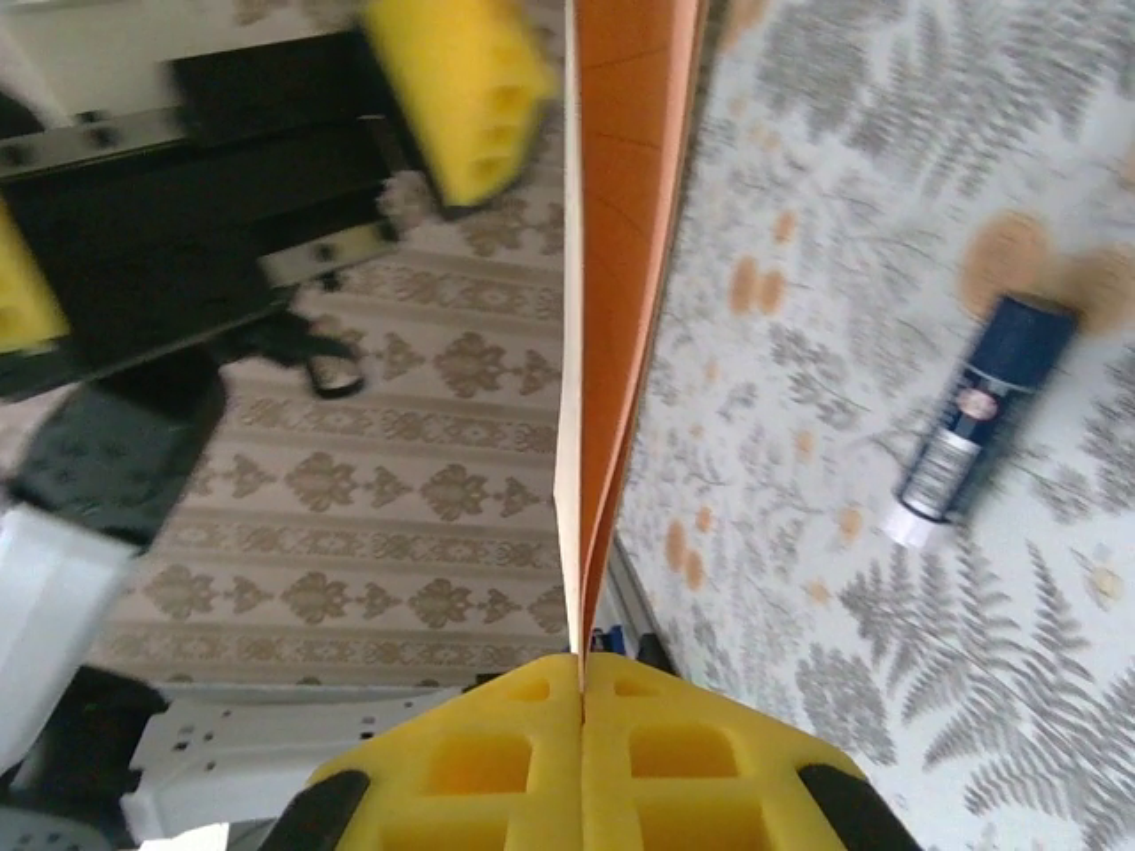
What is the longest measurement of the dark blue glue stick?
99 millimetres
Let me know the depth of the dark blue glue stick.
224 millimetres
